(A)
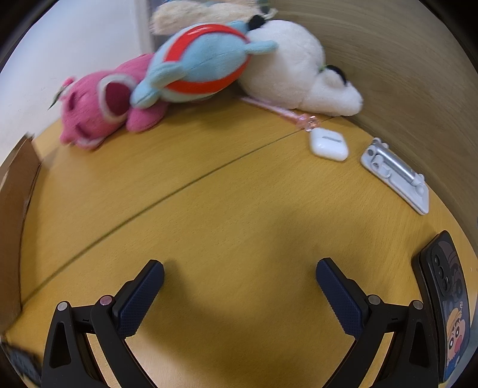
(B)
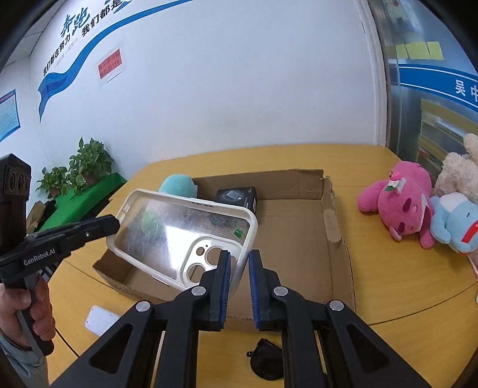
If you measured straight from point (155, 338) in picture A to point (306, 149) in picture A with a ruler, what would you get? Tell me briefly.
It's about 22.1 centimeters.

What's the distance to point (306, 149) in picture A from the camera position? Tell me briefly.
18.7 centimeters from the camera.

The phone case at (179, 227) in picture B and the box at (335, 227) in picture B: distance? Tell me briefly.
The distance is about 23.9 centimeters.

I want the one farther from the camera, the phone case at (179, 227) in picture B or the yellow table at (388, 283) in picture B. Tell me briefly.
The yellow table is further away.

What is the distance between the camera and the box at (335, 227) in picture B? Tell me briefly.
About 27.0 centimeters from the camera.

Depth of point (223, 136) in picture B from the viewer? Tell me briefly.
Its depth is about 86.4 centimeters.

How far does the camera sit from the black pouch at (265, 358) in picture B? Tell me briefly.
17.4 centimeters or so.

